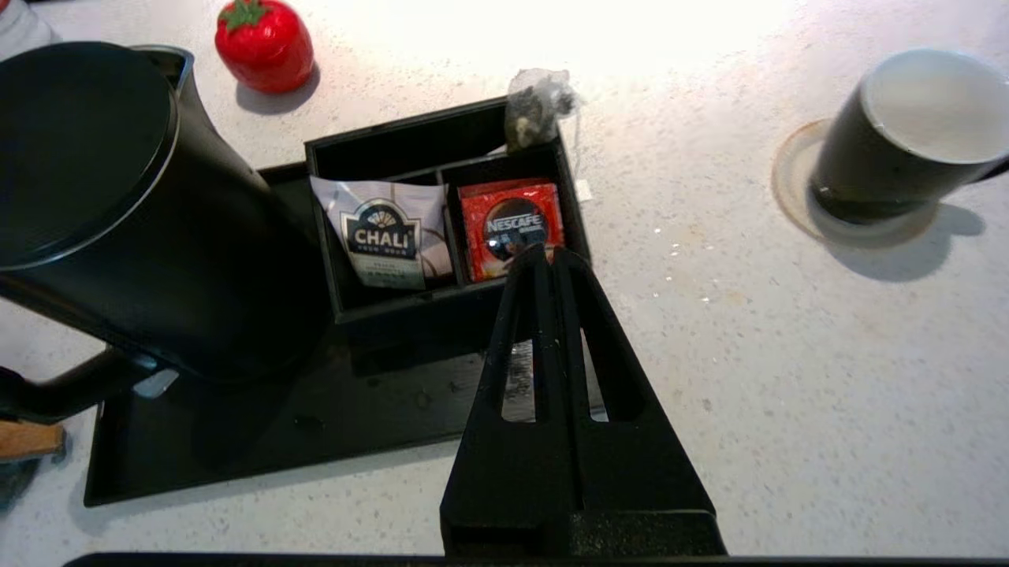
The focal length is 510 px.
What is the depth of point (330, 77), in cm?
46.6
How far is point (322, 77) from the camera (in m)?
0.467
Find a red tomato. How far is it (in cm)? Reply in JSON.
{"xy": [264, 44], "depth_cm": 41.8}
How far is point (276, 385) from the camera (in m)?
0.365
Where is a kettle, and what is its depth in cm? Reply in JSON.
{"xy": [159, 254], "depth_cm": 23.9}
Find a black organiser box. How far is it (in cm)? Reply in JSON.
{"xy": [407, 327], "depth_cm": 34.3}
